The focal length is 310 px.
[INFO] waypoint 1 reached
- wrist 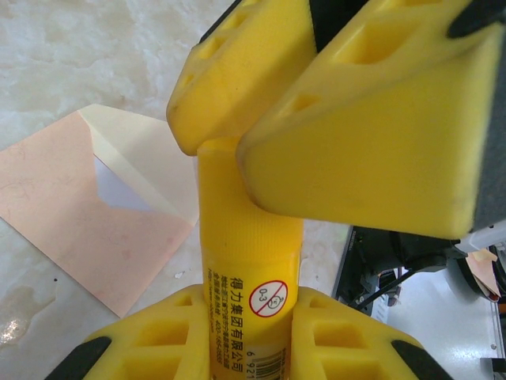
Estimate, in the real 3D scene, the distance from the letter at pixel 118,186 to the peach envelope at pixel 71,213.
~5.0cm
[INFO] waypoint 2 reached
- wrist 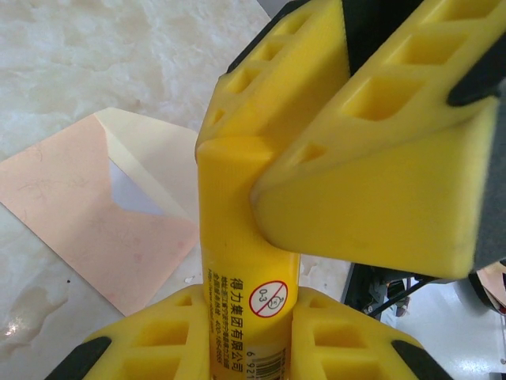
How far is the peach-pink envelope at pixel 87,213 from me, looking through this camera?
~26.3cm
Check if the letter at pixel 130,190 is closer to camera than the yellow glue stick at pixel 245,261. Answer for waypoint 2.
nope
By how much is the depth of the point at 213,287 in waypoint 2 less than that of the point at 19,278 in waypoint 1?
14.9cm
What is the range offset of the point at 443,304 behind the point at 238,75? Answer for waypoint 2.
~52.6cm
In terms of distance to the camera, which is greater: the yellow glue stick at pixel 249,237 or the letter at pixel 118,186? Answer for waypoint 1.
the letter
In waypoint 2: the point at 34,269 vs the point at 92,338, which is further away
the point at 34,269
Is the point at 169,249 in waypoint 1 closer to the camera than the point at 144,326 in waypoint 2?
nope
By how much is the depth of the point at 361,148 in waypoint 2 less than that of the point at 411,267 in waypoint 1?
37.4cm
